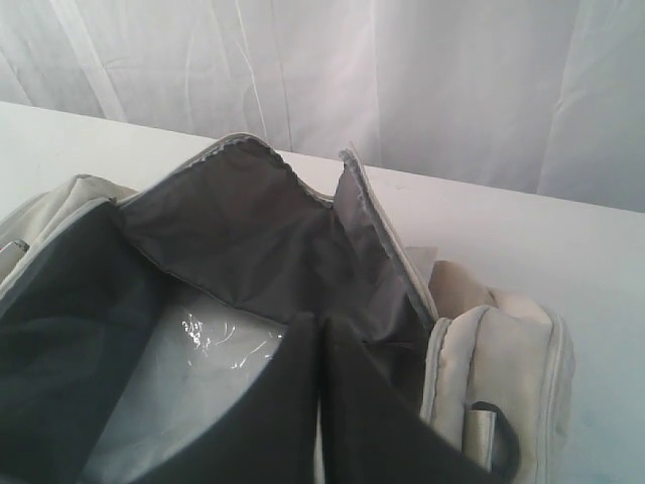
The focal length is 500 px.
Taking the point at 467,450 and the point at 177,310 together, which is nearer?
the point at 467,450

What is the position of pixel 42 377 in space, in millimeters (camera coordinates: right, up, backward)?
(-200, -113, -360)

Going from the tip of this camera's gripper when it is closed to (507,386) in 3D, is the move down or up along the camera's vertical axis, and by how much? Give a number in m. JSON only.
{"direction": "down", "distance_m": 0.072}

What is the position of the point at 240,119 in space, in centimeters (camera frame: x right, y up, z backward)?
(-15.0, 18.8, -92.6)

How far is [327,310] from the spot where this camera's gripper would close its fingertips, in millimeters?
327

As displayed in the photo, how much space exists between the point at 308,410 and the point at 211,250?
42.9 centimetres

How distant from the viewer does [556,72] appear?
626mm

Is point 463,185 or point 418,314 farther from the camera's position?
point 463,185

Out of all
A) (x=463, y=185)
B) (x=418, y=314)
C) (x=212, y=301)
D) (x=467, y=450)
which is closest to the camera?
(x=467, y=450)

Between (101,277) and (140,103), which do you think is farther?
(140,103)

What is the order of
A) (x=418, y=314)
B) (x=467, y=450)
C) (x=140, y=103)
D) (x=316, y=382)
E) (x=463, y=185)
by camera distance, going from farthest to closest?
(x=140, y=103), (x=463, y=185), (x=418, y=314), (x=467, y=450), (x=316, y=382)

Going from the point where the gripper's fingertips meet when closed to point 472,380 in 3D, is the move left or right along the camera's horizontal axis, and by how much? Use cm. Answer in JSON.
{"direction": "right", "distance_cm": 9.6}

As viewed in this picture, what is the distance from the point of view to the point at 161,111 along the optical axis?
100.5 centimetres

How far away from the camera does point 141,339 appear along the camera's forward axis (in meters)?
0.42

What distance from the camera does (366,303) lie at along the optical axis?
0.43 metres

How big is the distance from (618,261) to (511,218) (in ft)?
0.41

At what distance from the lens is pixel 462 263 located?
1.941ft

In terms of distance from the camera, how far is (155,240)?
1.527 feet

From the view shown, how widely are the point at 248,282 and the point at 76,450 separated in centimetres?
18.6

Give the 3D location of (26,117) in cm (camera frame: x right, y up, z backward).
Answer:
(-55.7, 19.5, -94.9)

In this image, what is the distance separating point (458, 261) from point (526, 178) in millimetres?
236

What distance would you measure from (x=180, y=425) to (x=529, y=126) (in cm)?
57.2

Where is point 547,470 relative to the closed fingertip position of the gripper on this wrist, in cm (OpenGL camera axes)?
(13.2, -11.3, -17.2)

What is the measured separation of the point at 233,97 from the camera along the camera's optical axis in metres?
0.90

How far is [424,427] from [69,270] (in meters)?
0.41

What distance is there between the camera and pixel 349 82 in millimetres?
766

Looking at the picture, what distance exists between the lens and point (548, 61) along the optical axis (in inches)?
24.46
